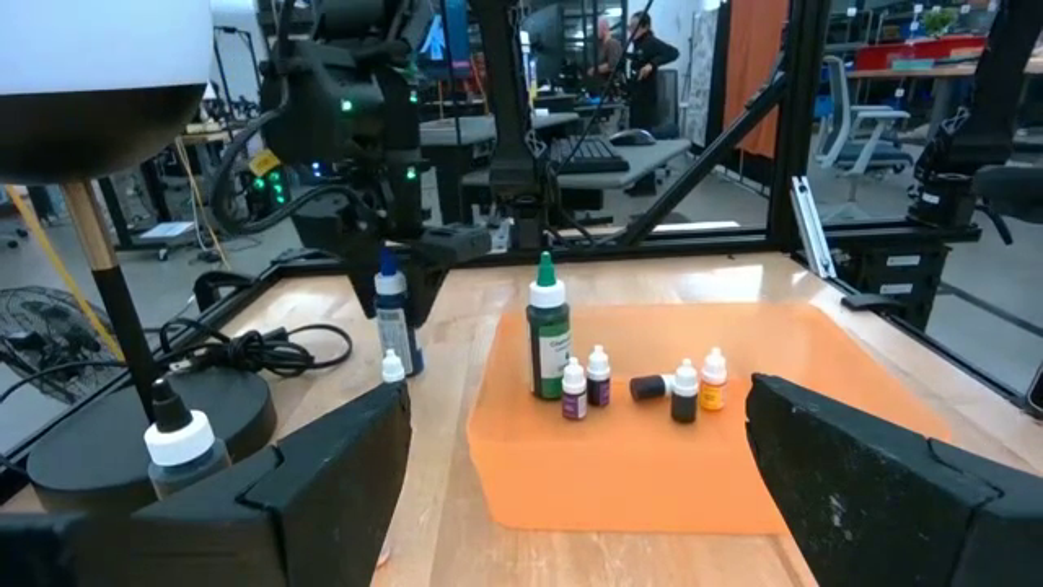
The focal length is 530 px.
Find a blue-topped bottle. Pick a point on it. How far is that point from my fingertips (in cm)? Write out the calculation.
Where the fingertips would meet: pixel (574, 391), depth ≈ 11.0 cm
Blue-topped bottle: pixel (396, 333), depth ≈ 45.3 cm
Ahead = object depth - fingertip depth = 45.3 - 11.0 = 34.3 cm
Right of the fingertips ≈ -12.1 cm
Down from the fingertips ≈ 1.1 cm
Distance = sqrt(ahead^2 + right^2 + down^2) = sqrt(34.3^2 + (-12.1)^2 + 1.1^2) = 36.4 cm
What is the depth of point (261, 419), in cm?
38.9
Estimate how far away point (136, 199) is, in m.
3.577
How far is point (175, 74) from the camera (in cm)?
28.4
